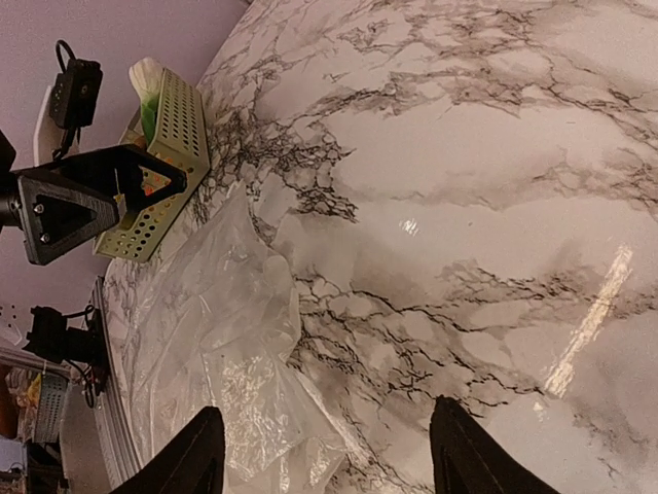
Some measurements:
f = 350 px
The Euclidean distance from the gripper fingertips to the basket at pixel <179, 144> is 0.38 metres.
